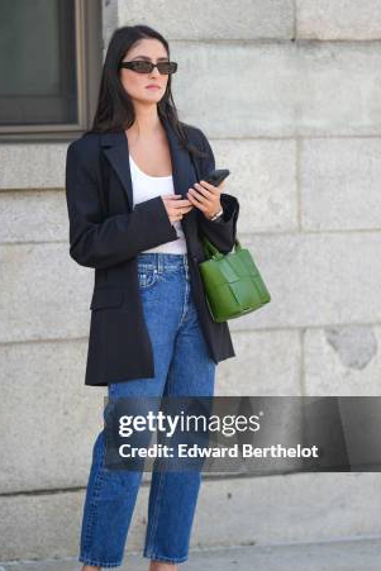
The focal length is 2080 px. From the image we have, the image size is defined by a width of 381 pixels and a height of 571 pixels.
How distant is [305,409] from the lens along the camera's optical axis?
9.20m

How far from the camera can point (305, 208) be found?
29.9 ft

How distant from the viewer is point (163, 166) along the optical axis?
720 centimetres

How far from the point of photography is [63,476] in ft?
28.7

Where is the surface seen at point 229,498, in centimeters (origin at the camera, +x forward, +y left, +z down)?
(899, -17, 92)

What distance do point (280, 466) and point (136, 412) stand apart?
89.8 inches

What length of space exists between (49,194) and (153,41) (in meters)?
1.69

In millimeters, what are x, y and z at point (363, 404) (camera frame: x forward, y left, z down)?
(9306, -777, 533)

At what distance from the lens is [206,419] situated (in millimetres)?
7322

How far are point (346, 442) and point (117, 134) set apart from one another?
2.68 m

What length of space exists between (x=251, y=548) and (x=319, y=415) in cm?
70

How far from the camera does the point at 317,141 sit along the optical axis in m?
9.10

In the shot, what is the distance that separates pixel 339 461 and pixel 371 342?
549mm

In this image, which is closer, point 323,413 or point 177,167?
point 177,167

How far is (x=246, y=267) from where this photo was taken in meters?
7.05

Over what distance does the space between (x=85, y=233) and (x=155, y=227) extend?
28 cm

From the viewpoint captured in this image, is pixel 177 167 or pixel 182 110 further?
pixel 182 110

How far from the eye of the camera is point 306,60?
29.7ft

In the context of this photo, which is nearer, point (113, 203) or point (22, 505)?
point (113, 203)

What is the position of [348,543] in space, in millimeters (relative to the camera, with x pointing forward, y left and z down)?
(9083, -692, 1130)

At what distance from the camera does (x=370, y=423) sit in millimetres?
9336
